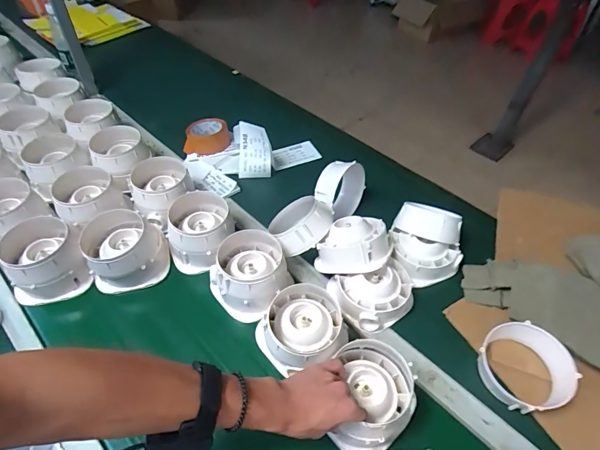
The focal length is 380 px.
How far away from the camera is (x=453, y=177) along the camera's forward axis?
2254 mm

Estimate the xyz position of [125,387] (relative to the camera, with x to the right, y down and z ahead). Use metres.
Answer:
(-0.153, 0.142, 0.325)

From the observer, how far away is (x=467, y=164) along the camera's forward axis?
2202 mm

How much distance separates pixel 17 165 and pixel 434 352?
3.190ft

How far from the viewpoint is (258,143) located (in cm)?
88.2

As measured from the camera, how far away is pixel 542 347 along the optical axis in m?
0.59

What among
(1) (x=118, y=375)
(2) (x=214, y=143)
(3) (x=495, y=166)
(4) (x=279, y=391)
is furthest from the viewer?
(3) (x=495, y=166)

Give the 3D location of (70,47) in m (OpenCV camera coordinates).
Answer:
(-0.647, -0.500, 1.067)

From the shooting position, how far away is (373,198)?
895mm

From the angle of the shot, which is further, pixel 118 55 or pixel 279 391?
pixel 118 55

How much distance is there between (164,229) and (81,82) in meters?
0.56

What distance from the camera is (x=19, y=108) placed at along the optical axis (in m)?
0.87

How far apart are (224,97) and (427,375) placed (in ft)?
3.35

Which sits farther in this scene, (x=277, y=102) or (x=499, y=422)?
(x=277, y=102)

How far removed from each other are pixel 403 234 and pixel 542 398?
13.66 inches

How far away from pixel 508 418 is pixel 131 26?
4.591 feet

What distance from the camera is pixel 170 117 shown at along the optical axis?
3.761 ft

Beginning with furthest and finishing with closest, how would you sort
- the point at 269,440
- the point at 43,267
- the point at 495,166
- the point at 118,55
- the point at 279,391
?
the point at 495,166
the point at 118,55
the point at 43,267
the point at 269,440
the point at 279,391

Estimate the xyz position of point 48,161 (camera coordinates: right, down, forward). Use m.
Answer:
(-0.526, -0.132, 0.784)

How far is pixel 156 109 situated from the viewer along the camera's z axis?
1.15m

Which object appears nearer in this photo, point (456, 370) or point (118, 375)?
point (118, 375)

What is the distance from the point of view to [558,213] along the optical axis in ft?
2.59

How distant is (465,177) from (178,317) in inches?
76.90
